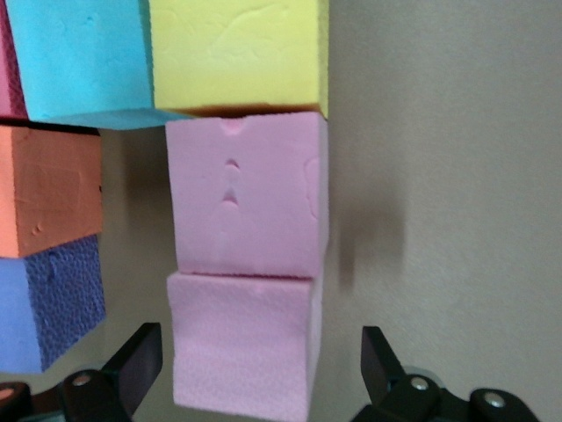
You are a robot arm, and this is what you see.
The camera sees point (x=296, y=272) at a depth of 13 centimetres.
The pink block located at (x=243, y=340) lies at roughly 13 centimetres from the camera.
Measured from the camera, the farther of point (x=0, y=314) and point (x=96, y=165) is point (x=96, y=165).
Of point (x=344, y=276) and point (x=233, y=339), the more remote from the camera is point (x=344, y=276).
Along the camera's viewing axis, point (x=527, y=88) is 16 centimetres out.
The real-world distance between the pink block located at (x=243, y=340) and point (x=296, y=272) is approximately 3 centimetres.
